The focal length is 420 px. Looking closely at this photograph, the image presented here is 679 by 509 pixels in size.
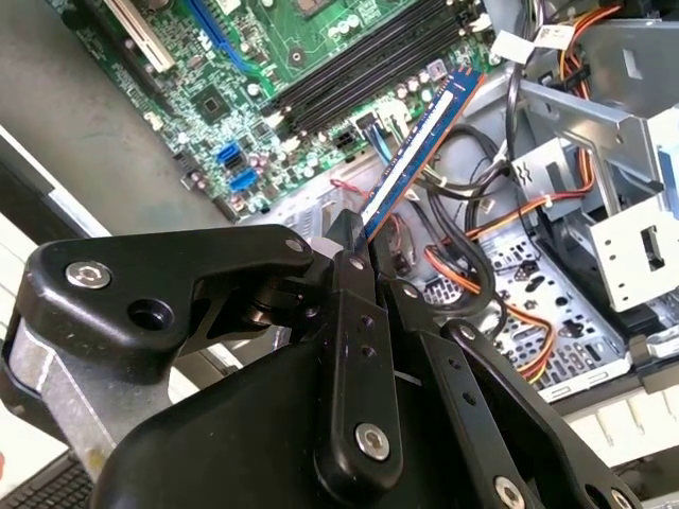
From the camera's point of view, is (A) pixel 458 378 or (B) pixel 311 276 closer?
(A) pixel 458 378

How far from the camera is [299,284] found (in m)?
0.106

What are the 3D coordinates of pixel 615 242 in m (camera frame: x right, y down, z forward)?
(0.137, -0.006, 0.206)

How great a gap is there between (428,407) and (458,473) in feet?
0.054

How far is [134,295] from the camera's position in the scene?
0.231 feet

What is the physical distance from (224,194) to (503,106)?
0.231 meters

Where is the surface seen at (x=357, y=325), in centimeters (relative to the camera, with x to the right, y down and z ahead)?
(0.4, 1.5, 8.9)

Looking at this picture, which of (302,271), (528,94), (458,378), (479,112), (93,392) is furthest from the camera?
(479,112)

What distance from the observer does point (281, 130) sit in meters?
0.306

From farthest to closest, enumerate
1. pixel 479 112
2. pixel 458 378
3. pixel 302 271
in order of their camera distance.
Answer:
pixel 479 112 > pixel 302 271 > pixel 458 378

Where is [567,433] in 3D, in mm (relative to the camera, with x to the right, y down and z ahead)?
(49, 38, 89)

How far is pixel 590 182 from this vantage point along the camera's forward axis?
30.5 centimetres

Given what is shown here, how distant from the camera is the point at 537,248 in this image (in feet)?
1.160

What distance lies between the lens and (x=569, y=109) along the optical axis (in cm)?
22.9

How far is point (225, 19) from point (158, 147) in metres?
0.103

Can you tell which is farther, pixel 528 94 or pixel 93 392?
pixel 528 94

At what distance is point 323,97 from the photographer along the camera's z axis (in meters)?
0.301

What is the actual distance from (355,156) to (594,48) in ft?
0.577

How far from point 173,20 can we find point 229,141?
3.40 inches

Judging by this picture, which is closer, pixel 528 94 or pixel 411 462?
pixel 411 462

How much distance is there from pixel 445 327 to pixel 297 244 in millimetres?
46

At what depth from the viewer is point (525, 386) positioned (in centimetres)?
10.2

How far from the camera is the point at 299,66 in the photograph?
296mm
